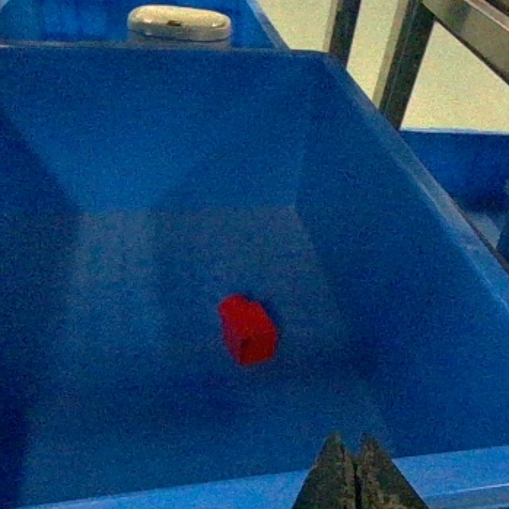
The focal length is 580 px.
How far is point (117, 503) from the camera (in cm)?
18.1
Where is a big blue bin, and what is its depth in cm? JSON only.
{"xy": [10, 356], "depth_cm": 46.2}
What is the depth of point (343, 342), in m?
0.511
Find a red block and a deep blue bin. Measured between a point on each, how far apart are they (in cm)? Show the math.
Red block: pixel (250, 333), depth ≈ 45.2 cm
Deep blue bin: pixel (43, 6), depth ≈ 83.2 cm
Offset across the image ≈ 56.5 cm
Depth offset = 83.2 - 45.2 = 38.0 cm
Total distance = √(offset across the image² + depth offset²) = √(56.5² + 38.0²) = 68.1 cm
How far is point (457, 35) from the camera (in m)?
0.789
